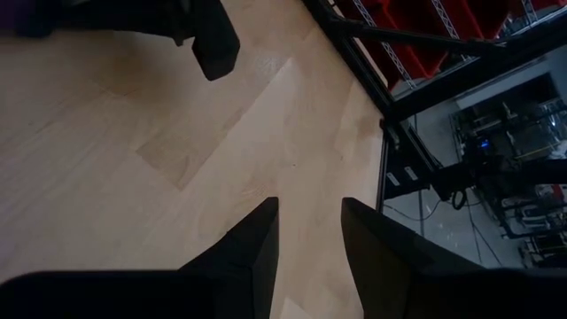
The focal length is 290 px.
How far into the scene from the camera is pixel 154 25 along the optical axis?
0.197 metres

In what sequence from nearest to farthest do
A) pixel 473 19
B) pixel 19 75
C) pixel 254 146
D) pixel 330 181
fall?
1. pixel 19 75
2. pixel 254 146
3. pixel 330 181
4. pixel 473 19

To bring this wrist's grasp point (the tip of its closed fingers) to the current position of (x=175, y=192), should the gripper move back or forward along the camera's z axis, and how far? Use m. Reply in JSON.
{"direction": "forward", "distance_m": 0.100}

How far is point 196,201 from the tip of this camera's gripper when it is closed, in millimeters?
135

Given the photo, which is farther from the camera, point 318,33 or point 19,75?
point 318,33

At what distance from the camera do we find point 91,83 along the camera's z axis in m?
0.193

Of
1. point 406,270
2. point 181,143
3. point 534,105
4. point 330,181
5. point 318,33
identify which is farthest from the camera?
point 534,105

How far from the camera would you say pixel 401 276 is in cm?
6.3

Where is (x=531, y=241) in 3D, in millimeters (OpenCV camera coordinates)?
(3550, 1141, 4103)

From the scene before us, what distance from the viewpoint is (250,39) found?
356 millimetres

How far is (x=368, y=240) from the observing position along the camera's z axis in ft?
0.260

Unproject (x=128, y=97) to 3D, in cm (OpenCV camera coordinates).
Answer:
(-11.6, -4.8, 20.9)

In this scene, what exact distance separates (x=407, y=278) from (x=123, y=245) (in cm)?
16.8

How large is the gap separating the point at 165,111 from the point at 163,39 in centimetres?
7.4

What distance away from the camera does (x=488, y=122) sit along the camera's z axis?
15.433ft

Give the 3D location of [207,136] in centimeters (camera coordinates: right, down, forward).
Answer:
(-6.8, -2.3, 25.1)

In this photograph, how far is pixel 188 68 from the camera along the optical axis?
26.3 centimetres

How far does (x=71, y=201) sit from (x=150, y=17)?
12.6cm

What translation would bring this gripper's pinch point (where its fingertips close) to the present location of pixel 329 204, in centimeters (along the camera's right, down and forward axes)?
(4.3, 3.2, 24.1)

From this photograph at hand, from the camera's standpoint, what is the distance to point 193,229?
0.685ft

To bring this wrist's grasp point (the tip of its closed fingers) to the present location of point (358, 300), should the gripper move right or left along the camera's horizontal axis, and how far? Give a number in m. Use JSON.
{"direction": "right", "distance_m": 0.072}

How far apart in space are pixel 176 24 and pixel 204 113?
0.087m

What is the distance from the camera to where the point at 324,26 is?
1.824ft

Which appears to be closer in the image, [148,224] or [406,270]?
[406,270]

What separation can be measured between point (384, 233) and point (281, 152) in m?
0.246

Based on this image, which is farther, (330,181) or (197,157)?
(330,181)

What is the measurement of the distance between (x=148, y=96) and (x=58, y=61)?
0.187ft
